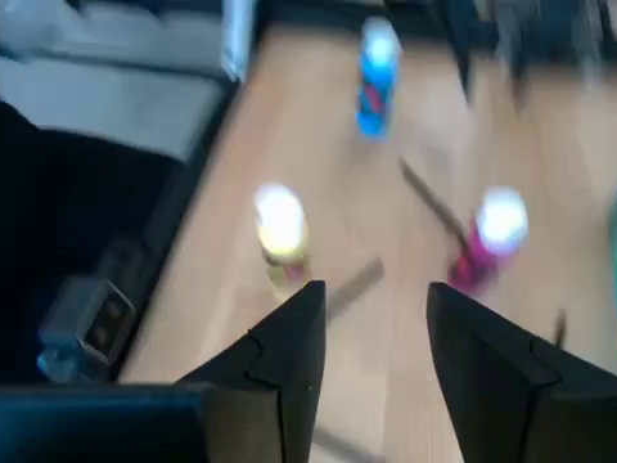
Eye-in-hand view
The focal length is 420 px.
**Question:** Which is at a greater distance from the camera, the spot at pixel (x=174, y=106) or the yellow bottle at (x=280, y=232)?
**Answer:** The spot at pixel (x=174, y=106)

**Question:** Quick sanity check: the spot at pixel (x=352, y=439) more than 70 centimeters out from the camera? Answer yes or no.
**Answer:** No

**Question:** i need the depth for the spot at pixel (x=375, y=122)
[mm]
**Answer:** 428 millimeters

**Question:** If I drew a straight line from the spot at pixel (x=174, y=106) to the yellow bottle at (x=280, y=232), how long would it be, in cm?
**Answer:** 158.2 centimeters

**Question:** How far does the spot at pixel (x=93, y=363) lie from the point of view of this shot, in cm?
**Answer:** 28.9 centimeters

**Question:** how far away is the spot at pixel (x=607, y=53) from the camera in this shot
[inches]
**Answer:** 19.0 inches

